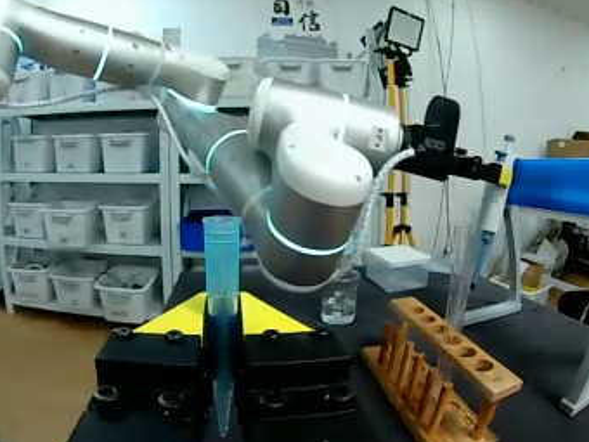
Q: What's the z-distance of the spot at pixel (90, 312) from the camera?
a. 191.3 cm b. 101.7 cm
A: a
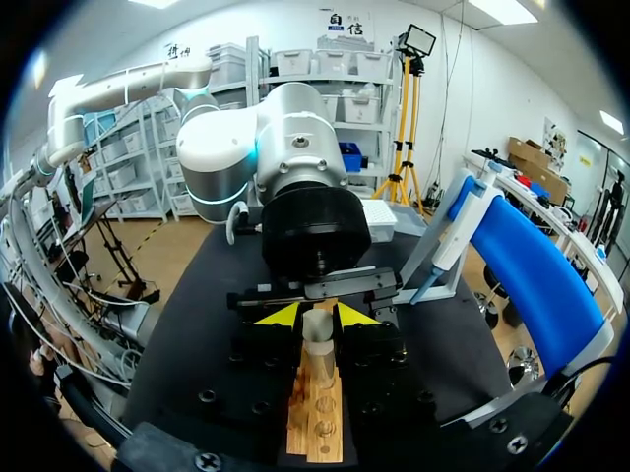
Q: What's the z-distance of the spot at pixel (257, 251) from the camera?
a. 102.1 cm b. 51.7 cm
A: b
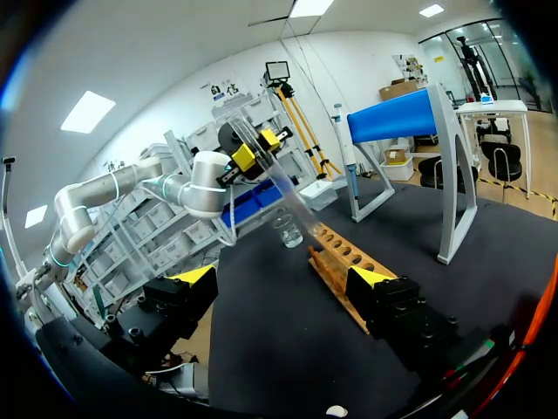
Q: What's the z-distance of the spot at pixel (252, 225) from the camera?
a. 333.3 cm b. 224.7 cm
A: b
